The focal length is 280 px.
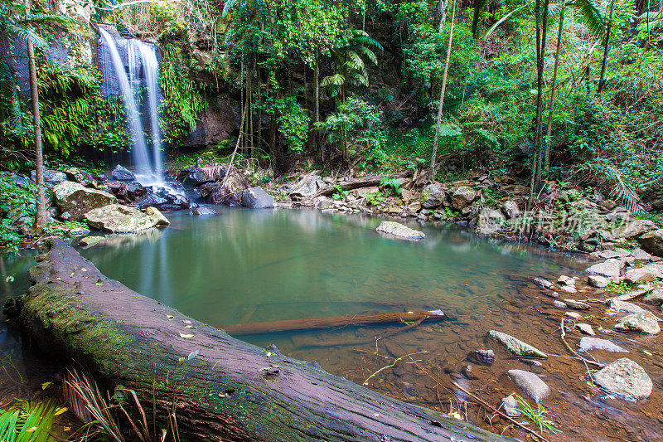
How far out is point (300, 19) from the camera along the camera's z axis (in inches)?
445

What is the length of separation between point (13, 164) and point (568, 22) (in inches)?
730

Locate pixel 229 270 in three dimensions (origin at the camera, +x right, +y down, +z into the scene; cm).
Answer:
(-169, 82, 459)

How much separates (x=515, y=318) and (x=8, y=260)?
7499 millimetres

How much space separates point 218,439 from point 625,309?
4320 millimetres

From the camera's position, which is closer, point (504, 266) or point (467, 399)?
point (467, 399)

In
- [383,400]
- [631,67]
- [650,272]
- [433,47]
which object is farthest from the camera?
[433,47]

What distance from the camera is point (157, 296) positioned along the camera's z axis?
3.56 meters

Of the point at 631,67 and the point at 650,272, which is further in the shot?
the point at 631,67

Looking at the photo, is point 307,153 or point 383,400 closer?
point 383,400

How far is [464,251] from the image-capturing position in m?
6.15

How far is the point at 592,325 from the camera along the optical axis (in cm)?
287

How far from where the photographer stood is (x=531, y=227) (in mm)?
7094

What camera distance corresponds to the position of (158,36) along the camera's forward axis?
13125mm

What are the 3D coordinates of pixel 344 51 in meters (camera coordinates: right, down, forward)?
(0.63, -8.28, 13.59)

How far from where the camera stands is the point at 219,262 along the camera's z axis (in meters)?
5.01

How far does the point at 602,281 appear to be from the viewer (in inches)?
156

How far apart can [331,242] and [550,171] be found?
652cm

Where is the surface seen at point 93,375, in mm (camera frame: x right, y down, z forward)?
(-1413, 914, 1646)

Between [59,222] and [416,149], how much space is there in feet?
43.5

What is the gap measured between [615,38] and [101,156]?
1901cm

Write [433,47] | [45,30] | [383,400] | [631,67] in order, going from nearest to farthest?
1. [383,400]
2. [45,30]
3. [631,67]
4. [433,47]

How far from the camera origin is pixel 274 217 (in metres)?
9.98
